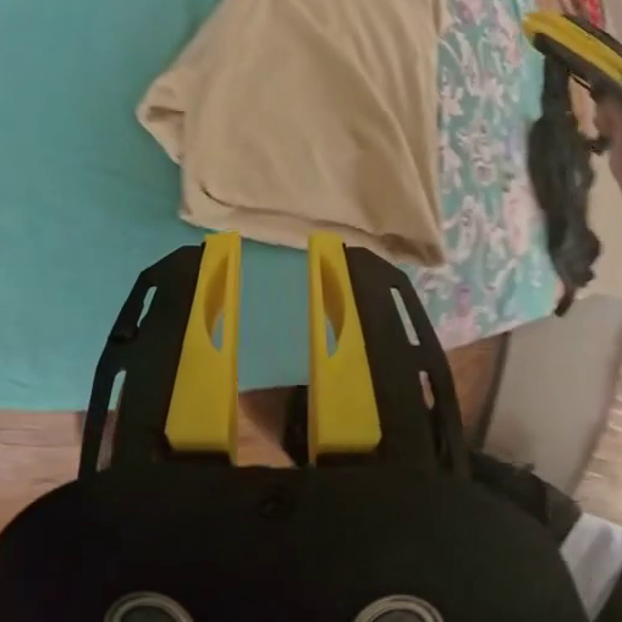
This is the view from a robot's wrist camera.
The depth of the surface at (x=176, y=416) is 69 millimeters.
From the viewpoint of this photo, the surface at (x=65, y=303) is 142 millimeters away.
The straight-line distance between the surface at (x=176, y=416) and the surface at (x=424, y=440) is 52 millimeters.
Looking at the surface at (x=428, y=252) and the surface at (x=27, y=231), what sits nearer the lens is the surface at (x=27, y=231).
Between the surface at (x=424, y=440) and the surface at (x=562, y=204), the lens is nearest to the surface at (x=424, y=440).
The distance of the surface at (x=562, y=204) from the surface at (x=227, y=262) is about 700 millimeters.
